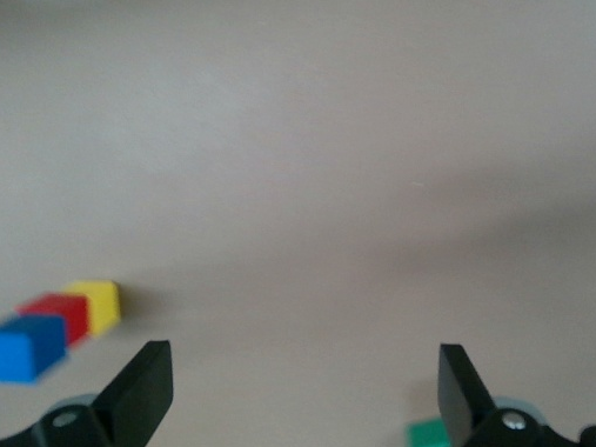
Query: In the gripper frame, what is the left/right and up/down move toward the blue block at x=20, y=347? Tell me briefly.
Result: Move the gripper 28.1 cm left and 11.3 cm down.
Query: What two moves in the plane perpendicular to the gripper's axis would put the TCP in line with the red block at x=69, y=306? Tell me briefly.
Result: Shift 27.5 cm left and 10.1 cm down.
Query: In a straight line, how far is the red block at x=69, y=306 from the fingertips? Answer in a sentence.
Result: From the fingertips, the distance to the red block at x=69, y=306 comes to 42.7 cm.
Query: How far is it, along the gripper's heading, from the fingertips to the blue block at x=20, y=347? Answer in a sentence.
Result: In the pointing direction, the distance still to close between the jaws and the blue block at x=20, y=347 is 24.1 cm.
